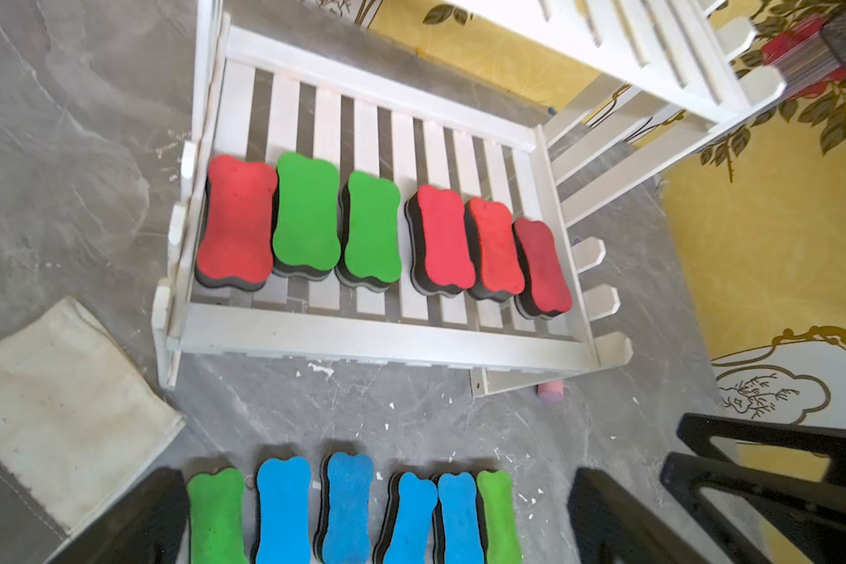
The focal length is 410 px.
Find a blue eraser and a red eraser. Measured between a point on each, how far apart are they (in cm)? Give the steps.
Blue eraser: at (285, 476), depth ≈ 30.4 cm
Red eraser: at (236, 259), depth ≈ 21.0 cm
Gap in the image plane ≈ 15.1 cm
Depth gap = 30.4 - 21.0 = 9.4 cm
Distance = sqrt(gap in the image plane^2 + depth gap^2) = sqrt(15.1^2 + 9.4^2) = 17.8 cm
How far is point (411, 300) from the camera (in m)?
0.268
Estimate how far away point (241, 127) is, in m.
0.267
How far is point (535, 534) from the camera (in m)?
0.388
